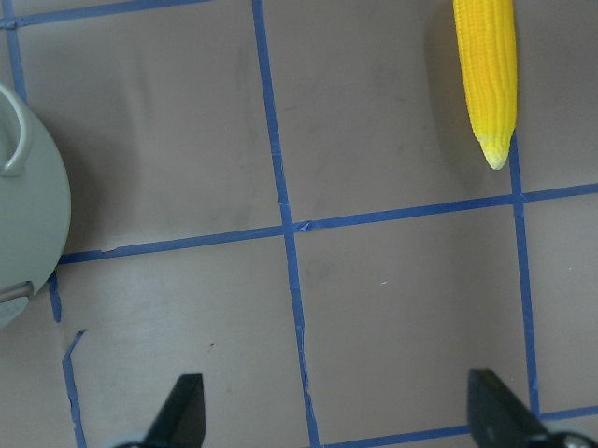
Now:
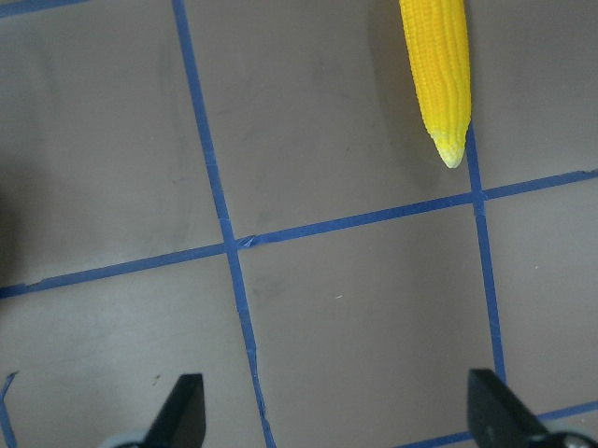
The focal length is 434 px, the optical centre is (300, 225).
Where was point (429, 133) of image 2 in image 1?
[476, 136]
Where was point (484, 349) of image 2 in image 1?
[518, 342]
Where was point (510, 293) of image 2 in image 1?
[544, 291]
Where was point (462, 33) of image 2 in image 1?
[513, 47]
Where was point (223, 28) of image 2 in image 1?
[297, 34]
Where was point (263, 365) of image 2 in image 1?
[308, 342]
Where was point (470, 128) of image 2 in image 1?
[514, 134]
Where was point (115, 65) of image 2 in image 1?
[199, 61]
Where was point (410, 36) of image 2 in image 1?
[465, 48]
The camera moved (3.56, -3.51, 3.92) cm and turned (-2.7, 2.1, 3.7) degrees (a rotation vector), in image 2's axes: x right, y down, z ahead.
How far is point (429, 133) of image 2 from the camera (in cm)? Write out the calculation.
Match in image 1: (476, 136)
Lens distortion: small
Without the rotation = (476, 136) rotated by (2.7, -2.1, -3.7) degrees = (453, 105)
Parallax in y = 105 - 133 = -28 px
Pixels from centre = 105 - 225 = -120 px
Depth = (focal length × move down - pixels from centre × move ahead) / parallax = (434 × (-3.51) - (-120) × 3.92) / (-28) = (-1523.34 - (-470.4)) / (-28) = -1052.94 / (-28) = 37.6 cm
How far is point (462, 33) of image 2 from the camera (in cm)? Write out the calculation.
Match in image 1: (513, 47)
Lens distortion: small
Without the rotation = (513, 47) rotated by (2.7, -2.1, -3.7) degrees = (485, 13)
Parallax in x = 485 - 462 = 23 px
Pixels from centre = 485 - 300 = 185 px
Depth = (focal length × move right - pixels from centre × move ahead) / parallax = (434 × 3.56 - 185 × 3.92) / 23 = (1545.04 - 725.2) / 23 = 819.84 / 23 = 35.6 cm
